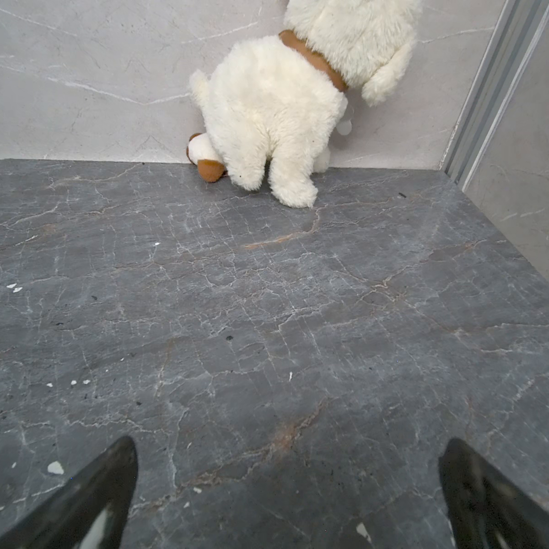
Q: Distance between end-effector fingertips and the white plush dog? I need it in mm. Digits only.
A: 284
